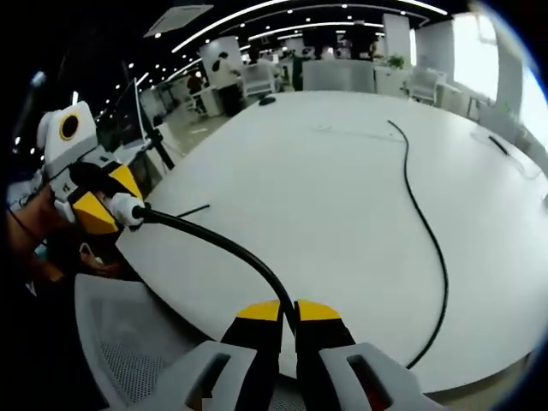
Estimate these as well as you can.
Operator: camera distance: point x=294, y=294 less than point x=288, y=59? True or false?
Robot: true
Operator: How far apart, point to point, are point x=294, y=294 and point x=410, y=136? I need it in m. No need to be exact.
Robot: 0.57 metres
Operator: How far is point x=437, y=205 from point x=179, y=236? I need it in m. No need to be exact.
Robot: 0.54 metres
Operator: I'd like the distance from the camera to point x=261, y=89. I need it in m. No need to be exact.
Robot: 2.36 metres
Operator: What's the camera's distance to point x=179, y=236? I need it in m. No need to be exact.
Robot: 0.34 metres
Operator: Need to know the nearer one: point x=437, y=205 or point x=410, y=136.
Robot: point x=437, y=205
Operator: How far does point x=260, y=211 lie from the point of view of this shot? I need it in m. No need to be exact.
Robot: 0.34 metres
